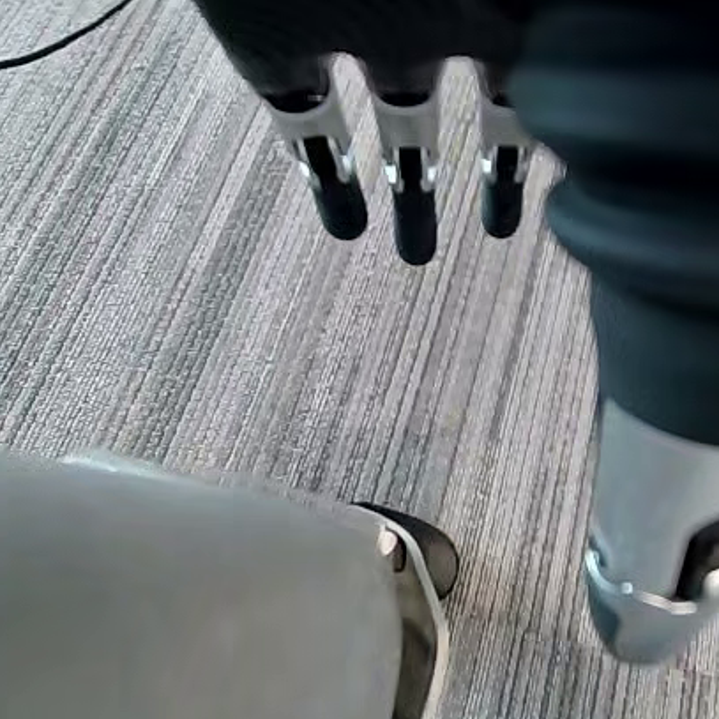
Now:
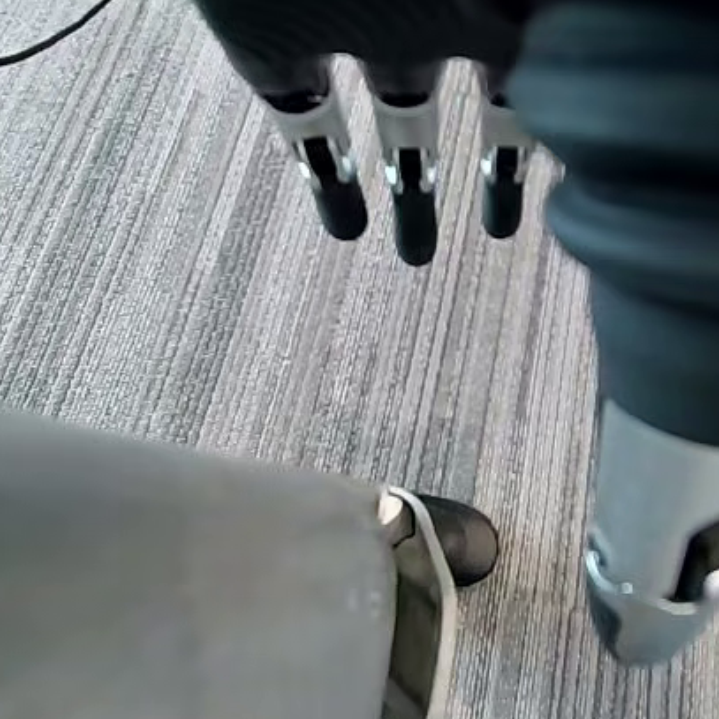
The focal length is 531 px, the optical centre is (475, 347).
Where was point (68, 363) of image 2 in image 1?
[50, 347]
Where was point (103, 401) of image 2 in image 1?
[82, 389]
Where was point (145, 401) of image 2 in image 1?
[125, 393]
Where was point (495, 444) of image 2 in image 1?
[467, 463]
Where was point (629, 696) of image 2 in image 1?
[573, 718]
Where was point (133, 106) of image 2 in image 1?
[140, 99]
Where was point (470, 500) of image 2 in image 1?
[437, 517]
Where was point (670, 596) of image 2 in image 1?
on the gripper
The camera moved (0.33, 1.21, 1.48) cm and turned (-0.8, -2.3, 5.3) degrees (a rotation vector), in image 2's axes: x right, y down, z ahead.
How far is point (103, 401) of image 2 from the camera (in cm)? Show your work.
In image 1: (82, 389)
Lens distortion: small
Corrected for the turn = (82, 389) rotated by (0.8, 2.3, -5.3) degrees = (120, 415)
Disparity in x = 120 - 103 = 17 px
Pixels from centre = 120 - 475 = -355 px
Depth = (focal length * move right - pixels from centre * move ahead) / disparity = (531 * 0.33 - (-355) * 1.48) / 17 = (175.23 - (-525.4)) / 17 = 700.63 / 17 = 41.2 cm
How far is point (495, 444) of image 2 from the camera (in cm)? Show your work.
In image 1: (467, 463)
Lens distortion: small
Corrected for the turn = (467, 463) rotated by (0.8, 2.3, -5.3) degrees = (499, 455)
Disparity in y = 455 - 444 = 11 px
Pixels from centre = 455 - 347 = 108 px
Depth = (focal length * move down - pixels from centre * move ahead) / disparity = (531 * 1.21 - 108 * 1.48) / 11 = (642.51 - 159.84) / 11 = 482.67 / 11 = 43.9 cm
